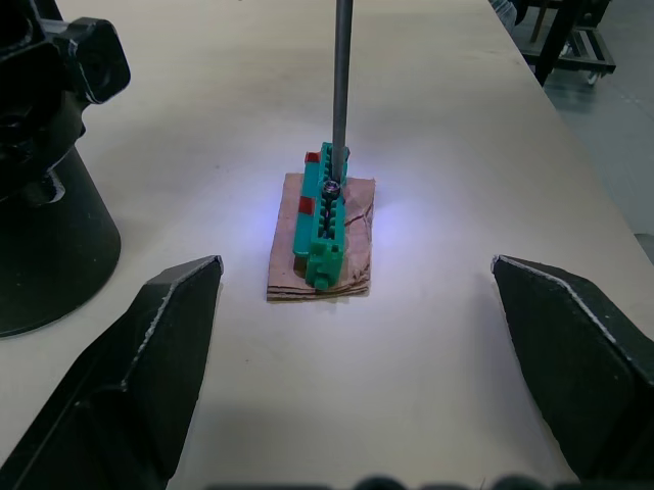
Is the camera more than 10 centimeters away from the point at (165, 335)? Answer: No.
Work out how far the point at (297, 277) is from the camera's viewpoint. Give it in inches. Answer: 4.3
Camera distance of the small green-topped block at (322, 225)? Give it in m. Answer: 0.105
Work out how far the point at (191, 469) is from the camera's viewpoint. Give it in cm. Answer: 7.9
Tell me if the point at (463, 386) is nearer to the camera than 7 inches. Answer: Yes.
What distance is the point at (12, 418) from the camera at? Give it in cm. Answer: 8.4
